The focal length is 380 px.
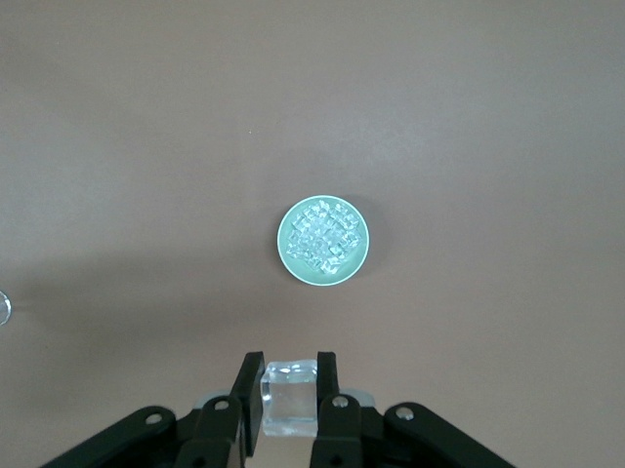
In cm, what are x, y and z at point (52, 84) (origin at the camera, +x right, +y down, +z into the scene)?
(-40.9, -23.6, 58.3)

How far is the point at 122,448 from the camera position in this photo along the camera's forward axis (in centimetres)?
9.6

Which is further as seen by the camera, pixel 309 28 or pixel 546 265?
pixel 546 265

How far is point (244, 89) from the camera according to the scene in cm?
57.9

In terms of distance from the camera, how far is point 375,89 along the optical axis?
22.67 inches

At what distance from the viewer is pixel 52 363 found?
0.64 metres

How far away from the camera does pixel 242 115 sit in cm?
58.4

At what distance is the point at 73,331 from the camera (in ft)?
2.08

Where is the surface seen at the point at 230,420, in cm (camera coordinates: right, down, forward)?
(-2.4, 5.4, 10.9)

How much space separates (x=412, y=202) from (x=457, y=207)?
7.2 centimetres

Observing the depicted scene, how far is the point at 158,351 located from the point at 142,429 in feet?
1.94

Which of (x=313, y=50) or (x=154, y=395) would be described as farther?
(x=154, y=395)

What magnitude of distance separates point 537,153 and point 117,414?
82.0 cm

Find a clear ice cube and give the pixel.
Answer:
(290, 401)

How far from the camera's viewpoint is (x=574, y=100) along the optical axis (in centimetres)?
57.2

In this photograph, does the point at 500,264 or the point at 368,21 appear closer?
the point at 368,21

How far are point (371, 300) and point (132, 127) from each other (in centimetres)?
47.0

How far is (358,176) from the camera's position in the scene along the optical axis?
0.59 metres
